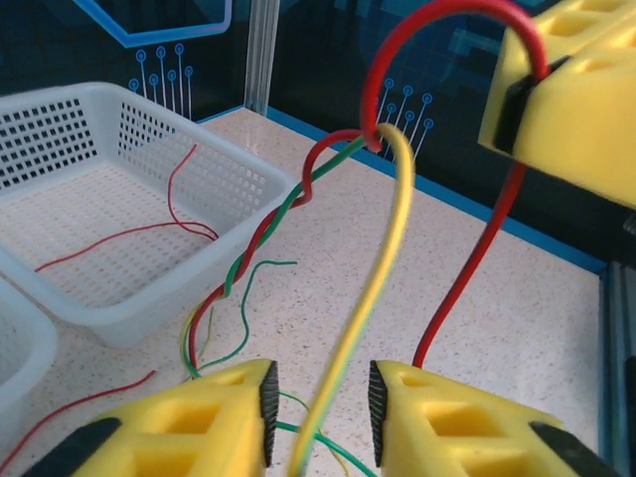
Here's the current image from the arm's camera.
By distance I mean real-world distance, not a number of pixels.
Measured point to point, pixel (x=236, y=21) and pixel (x=556, y=203) are 64.3 cm apart.
From the viewpoint of this photo, pixel (x=15, y=193) is 46.8 cm away.
The camera depth at pixel (x=334, y=347) is 40.3 cm.
The distance between the lens and pixel (x=556, y=203) is 63.9 cm.
Pixel (x=344, y=216) lies at a distance from pixel (x=334, y=347) of about 22.8 cm.
Straight-line distance, pixel (x=86, y=37) to pixel (x=15, y=193): 21.9 cm.
The camera sees pixel (x=236, y=21) at a depth of 69.8 cm.
Pixel (x=344, y=216) lies at roughly 57.7 cm from the camera.
